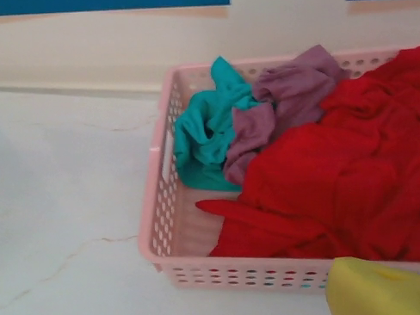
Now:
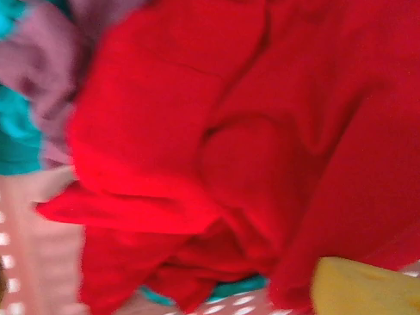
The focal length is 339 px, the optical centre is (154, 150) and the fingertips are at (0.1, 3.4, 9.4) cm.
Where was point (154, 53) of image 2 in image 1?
[317, 140]
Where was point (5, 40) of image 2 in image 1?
[244, 110]
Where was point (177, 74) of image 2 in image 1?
[327, 151]
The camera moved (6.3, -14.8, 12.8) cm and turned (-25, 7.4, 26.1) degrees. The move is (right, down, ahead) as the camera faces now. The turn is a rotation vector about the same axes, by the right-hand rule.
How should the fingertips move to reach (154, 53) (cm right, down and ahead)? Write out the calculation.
Same point in image 1: (317, 140)
Lens distortion: small
Without the rotation = (317, 140) rotated by (25, -7.4, -26.1) degrees = (230, -84)
Shift in y = -84 - 53 = -137 px
Pixels from centre = -84 - 150 = -234 px
Depth = (focal length · move down - pixels from centre · move ahead) / shift = (339 · (-14.8) - (-234) · 12.8) / (-137) = (-5017.2 - (-2995.2)) / (-137) = -2022 / (-137) = 14.8 cm
Right of the camera = (x - centre x) · depth / focal length = (154 - 154) · 14.8 / 339 = 0.0 cm
Down from the camera = (y - centre y) · depth / focal length = (53 - 150) · 14.8 / 339 = -4.2 cm
Offset = (right, down, depth) - fingertips = (0.0, -4.2, 14.8) - (0.1, 3.4, 9.4) = (-0.1, -7.6, 5.4) cm
Between the fingers? no
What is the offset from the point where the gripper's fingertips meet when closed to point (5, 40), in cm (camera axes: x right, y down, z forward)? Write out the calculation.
Same point in image 1: (244, 110)
Lens distortion: small
Without the rotation = (244, 110) rotated by (25, -7.4, -26.1) degrees = (143, -85)
Shift in x = 143 - 5 = 138 px
Pixels from centre = 143 - 154 = -11 px
Depth = (focal length · move right - pixels from centre · move ahead) / shift = (339 · 6.3 - (-11) · 12.8) / 138 = (2135.7 - (-140.8)) / 138 = 2276.5 / 138 = 16.5 cm
Right of the camera = (x - centre x) · depth / focal length = (5 - 154) · 16.5 / 339 = -7.3 cm
Down from the camera = (y - centre y) · depth / focal length = (40 - 150) · 16.5 / 339 = -5.4 cm
Offset = (right, down, depth) - fingertips = (-7.3, -5.4, 16.5) - (0.1, 3.4, 9.4) = (-7.4, -8.8, 7.1) cm
Between the fingers? no
